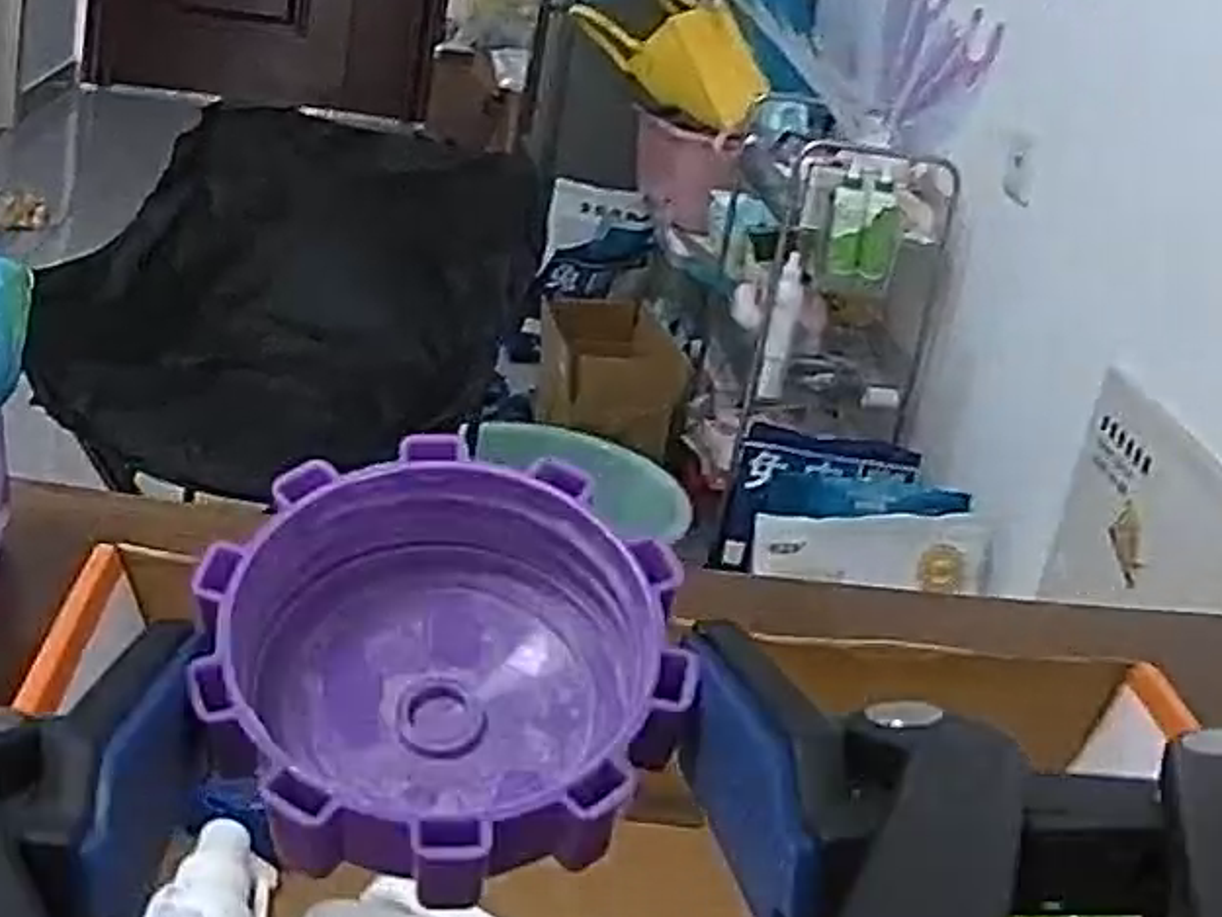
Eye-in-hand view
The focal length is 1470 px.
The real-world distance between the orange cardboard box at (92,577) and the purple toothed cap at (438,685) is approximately 0.26 meters.
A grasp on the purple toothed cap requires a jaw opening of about 0.05 meters.
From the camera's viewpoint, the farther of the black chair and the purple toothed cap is the black chair.
